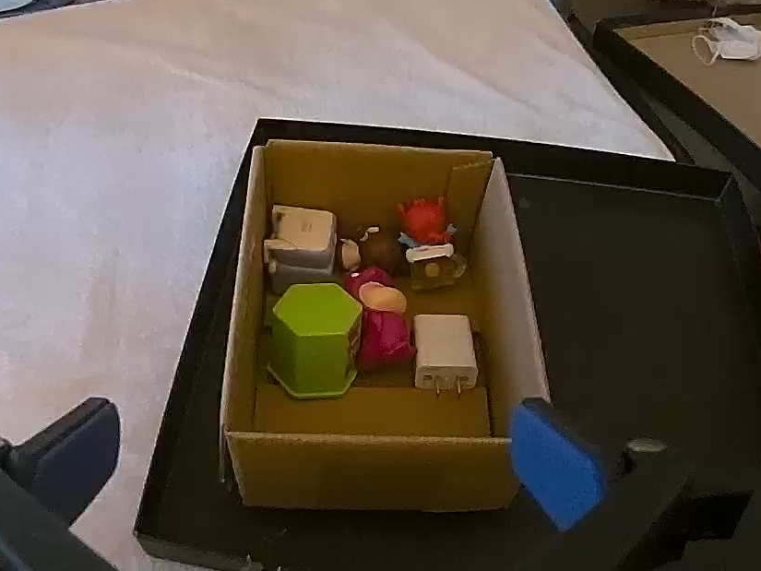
In a mirrored copy of the camera image, which side of the white plug adapter would the grey blocky toy appear on: left or right?
right

Trimming the picture from its right side, which would disappear sooner: the white plug adapter or the grey blocky toy?
the white plug adapter

